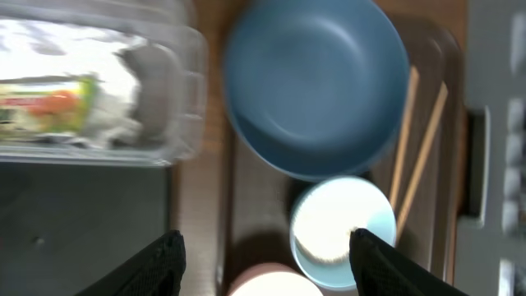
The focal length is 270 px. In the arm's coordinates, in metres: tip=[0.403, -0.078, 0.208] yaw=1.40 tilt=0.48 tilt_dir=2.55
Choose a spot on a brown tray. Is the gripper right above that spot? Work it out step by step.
Brown tray: at (264, 191)
Spot straight below the gripper: (223, 174)
Offset right in the image ≈ 0.047 m
Offset up in the image ≈ -0.021 m
Image right, in the arm's axes = (cos(yaw), sin(yaw)) = (cos(1.40), sin(1.40)) = (0.170, 0.985)
Image up, in the arm's axes = (-sin(yaw), cos(yaw)) = (-0.985, 0.170)
Move = offset right · image right + offset up · image up = 0.047 · (0.170, 0.985) + (-0.021) · (-0.985, 0.170) = (0.029, 0.043) m
New position = tip + move = (0.403, -0.078) + (0.029, 0.043) = (0.432, -0.035) m
Length of the move = √(0.029² + 0.043²) = 0.052 m
Lined up (within 0.02 m)? 0.052 ≥ 0.02, so no
